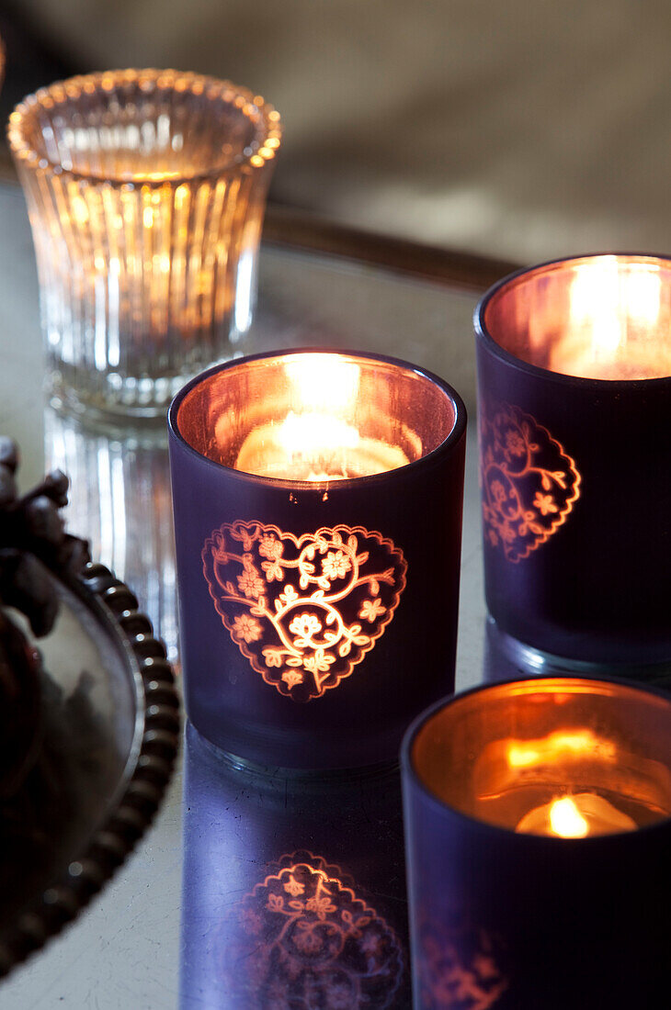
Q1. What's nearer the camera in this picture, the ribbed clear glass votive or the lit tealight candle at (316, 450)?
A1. lit tealight candle

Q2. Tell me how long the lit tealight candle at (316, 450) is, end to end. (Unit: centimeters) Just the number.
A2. 3.6

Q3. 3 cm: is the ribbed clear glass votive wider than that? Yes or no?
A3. yes

